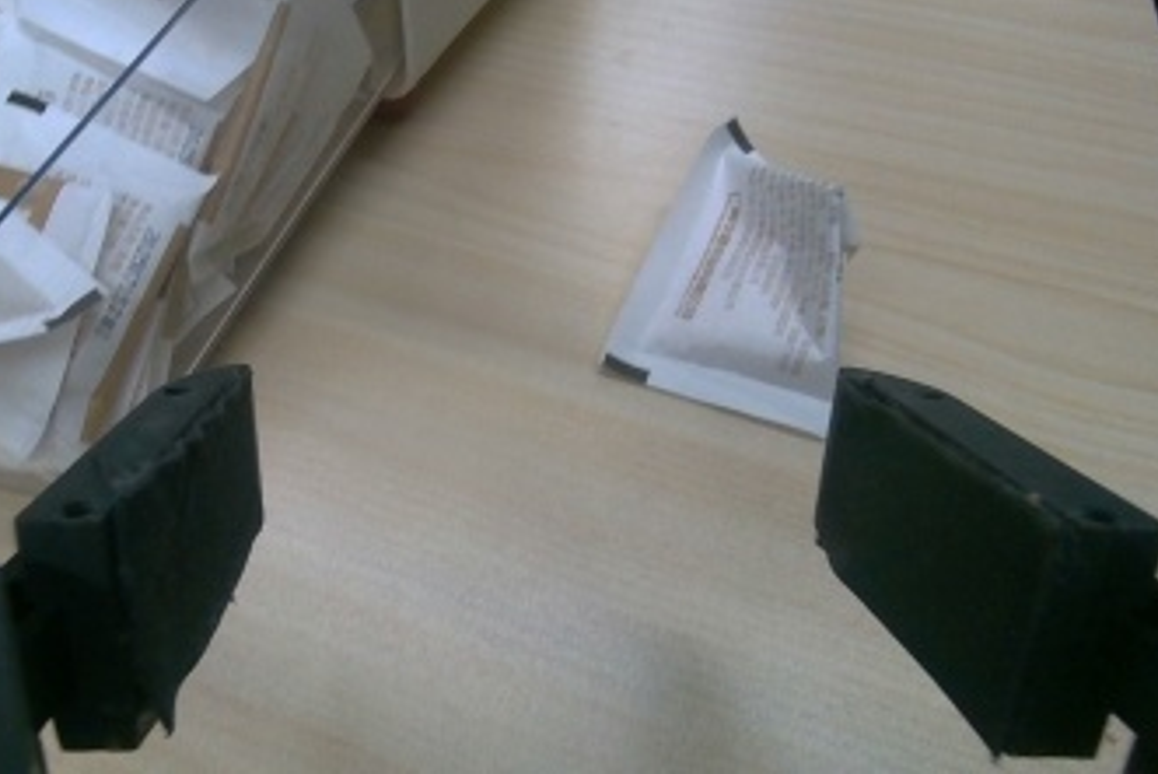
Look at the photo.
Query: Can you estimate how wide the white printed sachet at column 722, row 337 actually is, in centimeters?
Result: 4.5 cm.
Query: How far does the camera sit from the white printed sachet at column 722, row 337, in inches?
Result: 6.2 in.
